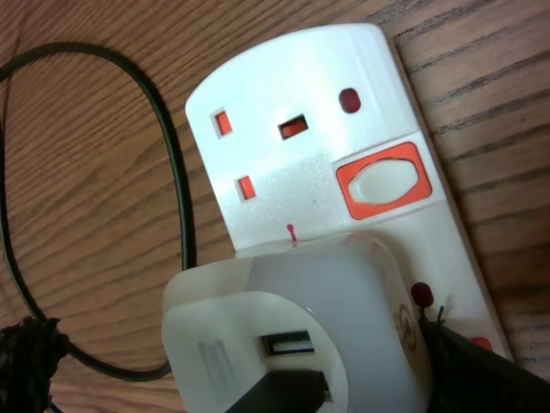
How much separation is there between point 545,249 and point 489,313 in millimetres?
26

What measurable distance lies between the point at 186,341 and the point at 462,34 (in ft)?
0.371

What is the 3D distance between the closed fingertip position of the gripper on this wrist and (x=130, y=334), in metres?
0.131

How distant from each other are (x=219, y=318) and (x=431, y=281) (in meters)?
0.056

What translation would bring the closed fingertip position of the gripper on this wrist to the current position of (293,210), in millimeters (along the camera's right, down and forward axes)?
(15, -33, 17)

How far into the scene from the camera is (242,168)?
11.8cm

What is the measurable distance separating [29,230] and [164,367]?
0.130 m

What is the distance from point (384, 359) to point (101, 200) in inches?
6.49

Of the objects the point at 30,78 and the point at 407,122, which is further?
the point at 30,78

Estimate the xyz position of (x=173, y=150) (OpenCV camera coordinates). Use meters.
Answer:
(-0.044, -0.024, 0.159)

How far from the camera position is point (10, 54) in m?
0.206

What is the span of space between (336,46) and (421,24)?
0.031 meters

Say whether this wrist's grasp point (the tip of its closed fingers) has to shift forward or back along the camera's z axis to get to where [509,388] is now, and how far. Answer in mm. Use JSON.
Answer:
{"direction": "back", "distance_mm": 26}

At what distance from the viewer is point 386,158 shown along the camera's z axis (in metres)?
0.101

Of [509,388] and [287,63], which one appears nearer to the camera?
[509,388]

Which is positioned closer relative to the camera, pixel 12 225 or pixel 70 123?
pixel 70 123

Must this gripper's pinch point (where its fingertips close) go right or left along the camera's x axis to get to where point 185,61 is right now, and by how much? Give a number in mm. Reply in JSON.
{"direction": "left", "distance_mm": 28}

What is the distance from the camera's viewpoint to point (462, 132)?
0.371 feet

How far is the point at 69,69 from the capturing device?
184 millimetres

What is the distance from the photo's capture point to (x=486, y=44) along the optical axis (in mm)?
107

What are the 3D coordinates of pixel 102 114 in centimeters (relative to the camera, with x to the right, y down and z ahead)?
(-8.7, -4.6, 17.8)

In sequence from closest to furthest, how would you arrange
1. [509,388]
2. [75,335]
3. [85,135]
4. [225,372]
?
[509,388], [225,372], [85,135], [75,335]

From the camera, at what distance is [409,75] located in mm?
116

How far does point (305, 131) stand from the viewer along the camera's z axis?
4.19 inches

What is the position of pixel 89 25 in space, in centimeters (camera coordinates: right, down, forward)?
(-9.0, -8.8, 17.2)

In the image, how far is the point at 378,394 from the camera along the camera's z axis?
76mm

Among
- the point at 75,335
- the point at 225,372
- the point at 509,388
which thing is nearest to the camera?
the point at 509,388
